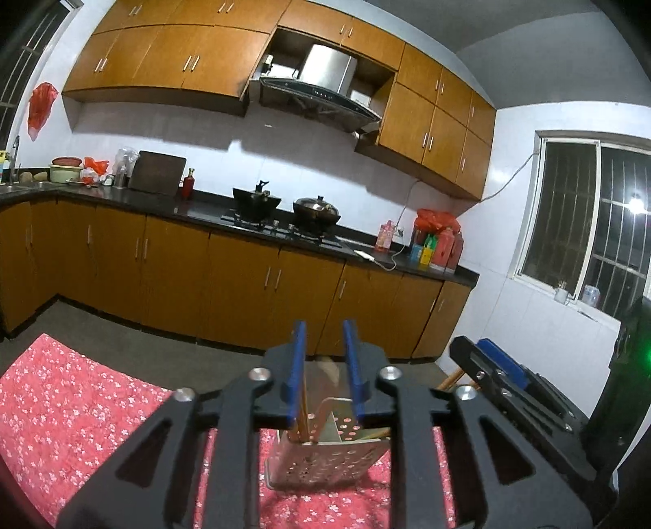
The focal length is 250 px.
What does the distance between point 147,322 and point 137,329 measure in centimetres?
11.5

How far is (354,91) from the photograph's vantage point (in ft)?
5.414

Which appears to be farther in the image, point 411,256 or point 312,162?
point 411,256

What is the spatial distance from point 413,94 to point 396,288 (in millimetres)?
1393

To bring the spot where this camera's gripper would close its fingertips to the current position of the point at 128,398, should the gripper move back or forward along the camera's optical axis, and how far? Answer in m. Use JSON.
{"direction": "forward", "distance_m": 0.126}

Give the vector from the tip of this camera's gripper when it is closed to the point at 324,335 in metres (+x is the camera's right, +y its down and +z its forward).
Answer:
(0.000, 0.403, 1.387)

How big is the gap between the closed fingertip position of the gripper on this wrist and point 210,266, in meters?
1.230

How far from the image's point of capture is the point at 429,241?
6.560ft

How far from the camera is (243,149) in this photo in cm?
157.9

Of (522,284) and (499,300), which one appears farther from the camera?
(499,300)

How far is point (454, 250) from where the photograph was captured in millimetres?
1882

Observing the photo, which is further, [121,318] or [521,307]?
[521,307]

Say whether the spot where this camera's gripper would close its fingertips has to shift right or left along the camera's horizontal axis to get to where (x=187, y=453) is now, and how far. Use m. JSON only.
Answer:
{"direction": "left", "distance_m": 0.037}

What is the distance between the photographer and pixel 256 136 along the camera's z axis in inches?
62.12

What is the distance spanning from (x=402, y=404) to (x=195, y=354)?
1.482m

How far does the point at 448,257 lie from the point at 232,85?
198.3 centimetres

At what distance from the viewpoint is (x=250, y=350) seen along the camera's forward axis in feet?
4.748

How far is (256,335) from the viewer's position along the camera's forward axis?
139.8 centimetres

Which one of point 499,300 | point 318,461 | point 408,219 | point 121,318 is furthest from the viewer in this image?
point 408,219

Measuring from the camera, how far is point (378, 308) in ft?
5.119

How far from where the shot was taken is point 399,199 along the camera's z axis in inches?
79.06

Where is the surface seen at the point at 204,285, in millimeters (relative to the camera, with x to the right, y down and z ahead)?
(-640, 108, 1229)

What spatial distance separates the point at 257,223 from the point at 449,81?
1.883 meters

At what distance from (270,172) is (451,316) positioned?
1.770 metres

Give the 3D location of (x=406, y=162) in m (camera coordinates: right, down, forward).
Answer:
(0.598, -0.758, 1.655)

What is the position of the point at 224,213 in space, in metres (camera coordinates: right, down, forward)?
(-0.610, -0.317, 1.423)

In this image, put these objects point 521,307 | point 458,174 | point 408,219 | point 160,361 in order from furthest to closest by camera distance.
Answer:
1. point 408,219
2. point 458,174
3. point 521,307
4. point 160,361
